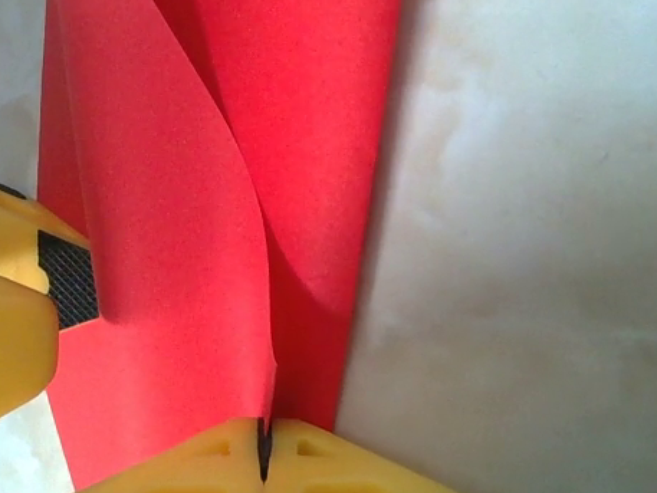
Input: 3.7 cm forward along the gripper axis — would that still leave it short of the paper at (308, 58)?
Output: No.
